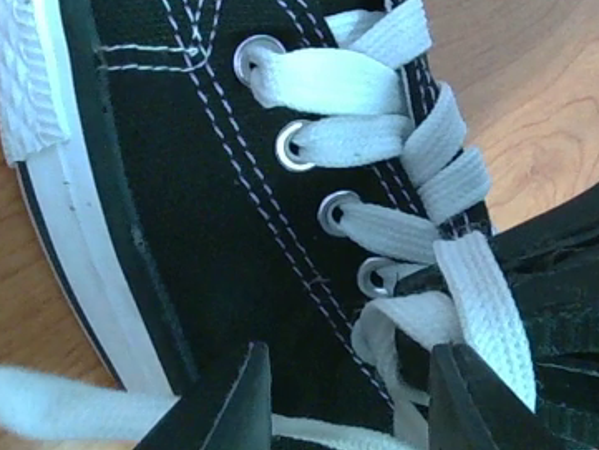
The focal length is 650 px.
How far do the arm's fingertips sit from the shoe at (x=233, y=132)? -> 4.6 centimeters.
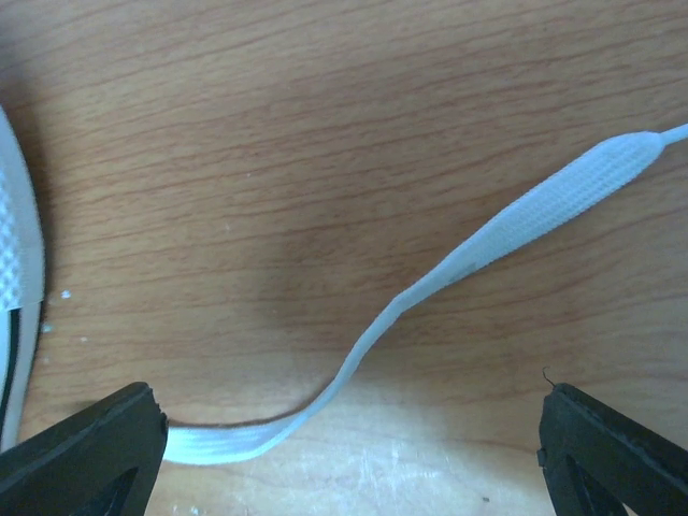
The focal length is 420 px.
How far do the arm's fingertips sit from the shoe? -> 11.4 centimeters.
